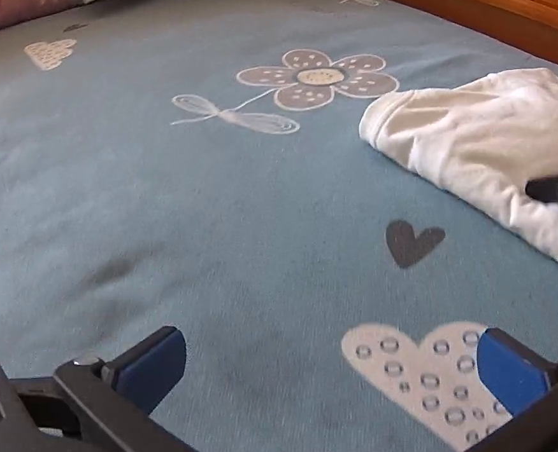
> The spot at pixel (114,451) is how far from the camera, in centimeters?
7.2cm
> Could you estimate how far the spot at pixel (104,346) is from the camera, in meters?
0.227m
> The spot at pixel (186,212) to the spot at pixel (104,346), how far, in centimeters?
10.9cm
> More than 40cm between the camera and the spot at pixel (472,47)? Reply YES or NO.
YES
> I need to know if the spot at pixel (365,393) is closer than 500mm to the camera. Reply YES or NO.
YES
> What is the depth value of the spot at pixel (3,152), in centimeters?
36.9cm
